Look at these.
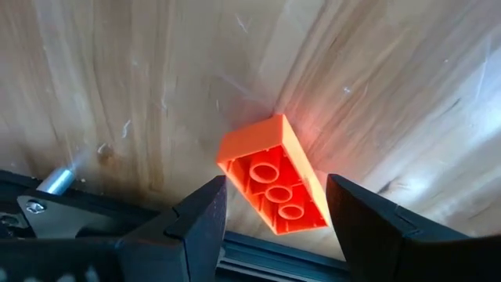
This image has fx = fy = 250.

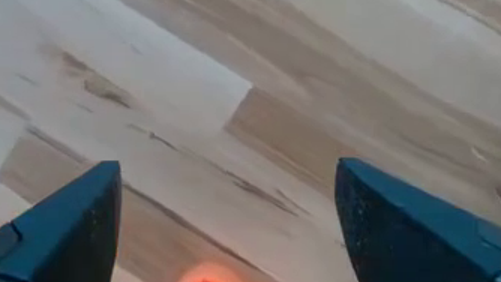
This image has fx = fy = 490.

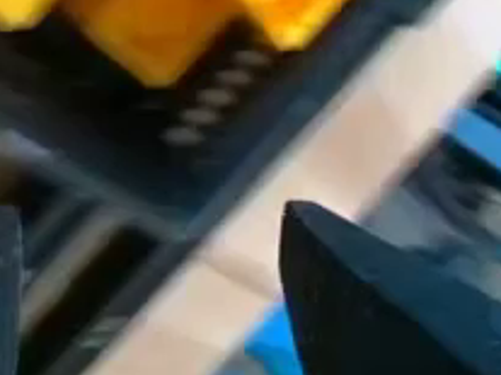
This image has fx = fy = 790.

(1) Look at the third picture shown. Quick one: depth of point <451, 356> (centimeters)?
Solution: ~7.3 centimeters.
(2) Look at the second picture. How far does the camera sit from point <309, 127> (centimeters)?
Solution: ~29.0 centimeters.
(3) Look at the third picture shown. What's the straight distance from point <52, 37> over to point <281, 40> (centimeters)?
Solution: ~5.8 centimeters.
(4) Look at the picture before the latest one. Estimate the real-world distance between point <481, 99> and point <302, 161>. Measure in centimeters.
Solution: ~10.8 centimeters.
